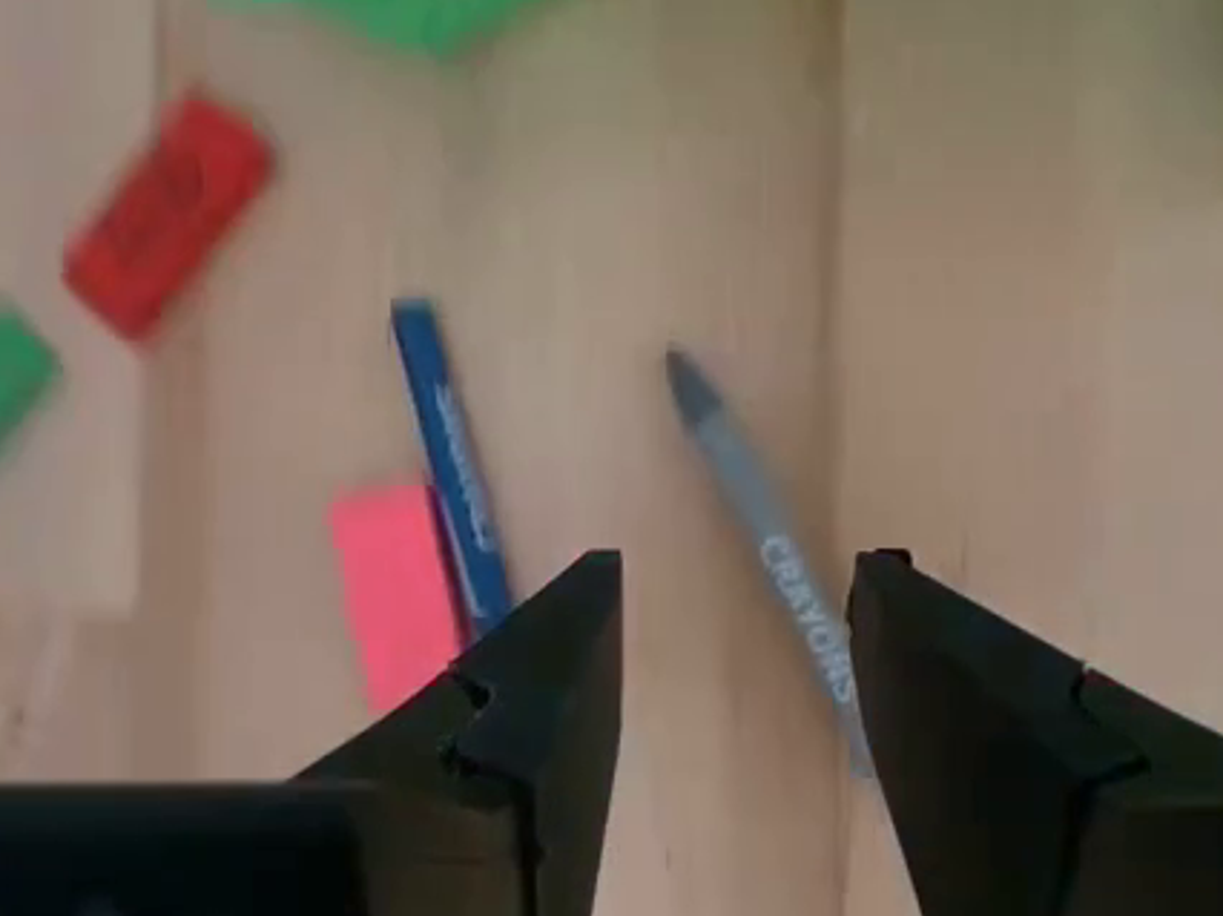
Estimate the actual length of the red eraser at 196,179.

1.9 inches

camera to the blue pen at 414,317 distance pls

6.9 inches

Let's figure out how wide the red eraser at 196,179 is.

0.8 inches

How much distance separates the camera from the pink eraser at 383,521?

7.0 inches

